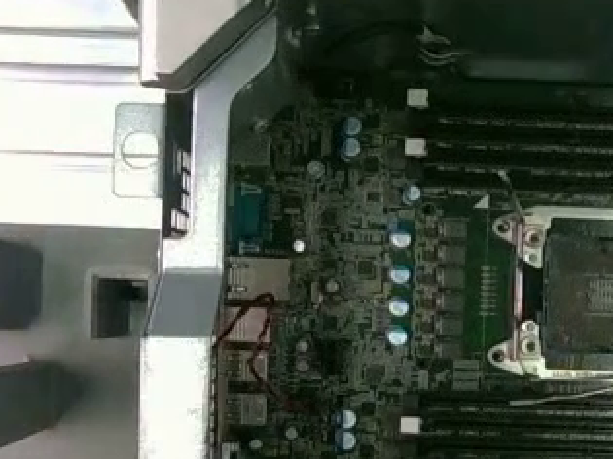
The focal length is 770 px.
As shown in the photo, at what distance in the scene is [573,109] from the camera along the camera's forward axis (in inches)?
13.26

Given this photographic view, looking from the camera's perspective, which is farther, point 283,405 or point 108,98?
point 108,98

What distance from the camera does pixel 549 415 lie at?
1.065ft

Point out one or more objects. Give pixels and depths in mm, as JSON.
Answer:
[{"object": "socket", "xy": [604, 292], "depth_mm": 328}]

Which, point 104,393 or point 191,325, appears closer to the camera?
point 191,325

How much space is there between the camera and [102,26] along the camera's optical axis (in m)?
0.363

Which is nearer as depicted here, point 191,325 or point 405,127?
point 191,325

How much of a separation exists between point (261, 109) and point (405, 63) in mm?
95

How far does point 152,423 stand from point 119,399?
6.66 inches

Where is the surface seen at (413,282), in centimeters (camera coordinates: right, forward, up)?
(4.7, 33.3, -2.3)

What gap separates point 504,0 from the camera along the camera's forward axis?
25.4cm

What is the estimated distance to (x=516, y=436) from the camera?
324 millimetres

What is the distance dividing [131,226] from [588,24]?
0.678 feet

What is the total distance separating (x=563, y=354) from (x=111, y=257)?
0.204 m

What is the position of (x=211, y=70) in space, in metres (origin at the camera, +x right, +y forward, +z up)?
(-0.024, 0.206, 0.040)

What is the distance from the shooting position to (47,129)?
359 millimetres

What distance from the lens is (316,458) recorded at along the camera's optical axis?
0.328m

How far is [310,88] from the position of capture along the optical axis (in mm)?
344
